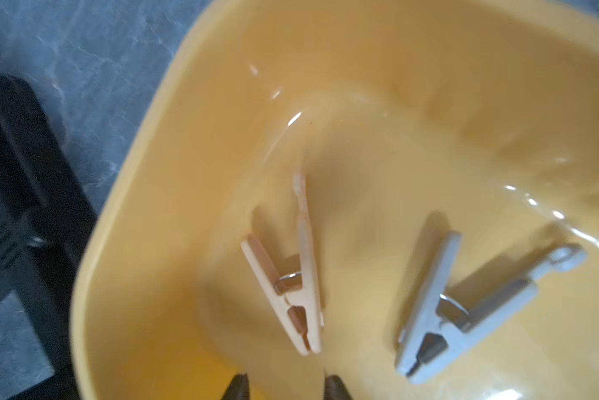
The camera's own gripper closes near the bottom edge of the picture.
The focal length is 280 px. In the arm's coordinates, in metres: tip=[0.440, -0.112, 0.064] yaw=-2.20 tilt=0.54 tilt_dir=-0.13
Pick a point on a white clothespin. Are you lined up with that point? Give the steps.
White clothespin: at (466, 309)
Where the gripper would land: (313, 346)
Gap right in the image ~ 0.064 m
Gap up in the image ~ 0.019 m
Image right, in the arm's axes = (cos(yaw), sin(yaw)) = (cos(-2.20), sin(-2.20)) = (-0.589, -0.808)
Image up, in the arm's axes = (-sin(yaw), cos(yaw)) = (0.808, -0.589)
Move = gap right * image right + gap up * image up = 0.064 * (-0.589, -0.808) + 0.019 * (0.808, -0.589) = (-0.022, -0.063) m
Goal = tip + move = (0.440, -0.112) + (-0.022, -0.063) = (0.418, -0.175) m
Length of the move = sqrt((-0.022)**2 + (-0.063)**2) = 0.067 m
Lined up (within 0.02 m)? 0.067 >= 0.02, so no
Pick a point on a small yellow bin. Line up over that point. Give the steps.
Small yellow bin: at (108, 234)
Where the gripper would land: (313, 346)
Gap right in the image ~ -0.064 m
Gap up in the image ~ 0.047 m
Image right, in the arm's axes = (cos(yaw), sin(yaw)) = (cos(-2.20), sin(-2.20)) = (-0.589, -0.808)
Image up, in the arm's axes = (-sin(yaw), cos(yaw)) = (0.808, -0.589)
Move = gap right * image right + gap up * image up = -0.064 * (-0.589, -0.808) + 0.047 * (0.808, -0.589) = (0.076, 0.024) m
Goal = tip + move = (0.440, -0.112) + (0.076, 0.024) = (0.516, -0.088) m
Length of the move = sqrt(0.076**2 + 0.024**2) = 0.080 m
Lined up already (within 0.02 m)? 0.080 >= 0.02, so no
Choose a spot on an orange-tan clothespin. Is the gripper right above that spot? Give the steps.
Orange-tan clothespin: at (293, 288)
Where the gripper would land: (313, 346)
Gap right in the image ~ -0.010 m
Gap up in the image ~ 0.024 m
Image right, in the arm's axes = (cos(yaw), sin(yaw)) = (cos(-2.20), sin(-2.20)) = (-0.589, -0.808)
Image up, in the arm's axes = (-sin(yaw), cos(yaw)) = (0.808, -0.589)
Move = gap right * image right + gap up * image up = -0.010 * (-0.589, -0.808) + 0.024 * (0.808, -0.589) = (0.025, -0.006) m
Goal = tip + move = (0.440, -0.112) + (0.025, -0.006) = (0.465, -0.118) m
Length of the move = sqrt(0.025**2 + (-0.006)**2) = 0.026 m
Lined up (within 0.02 m)? 0.026 >= 0.02, so no
